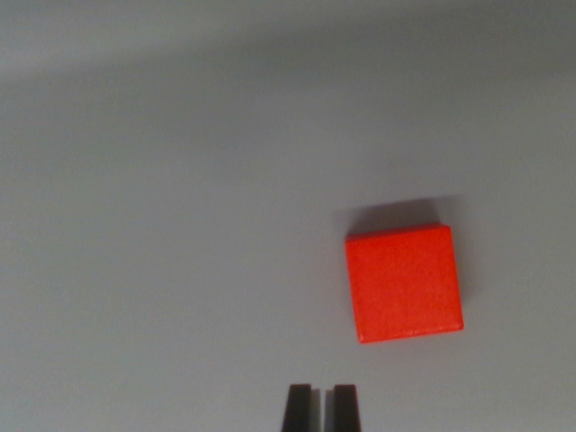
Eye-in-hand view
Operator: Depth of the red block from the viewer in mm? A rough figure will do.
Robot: It's about 259 mm away.
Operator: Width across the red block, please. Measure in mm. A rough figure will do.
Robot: Best guess: 45 mm.
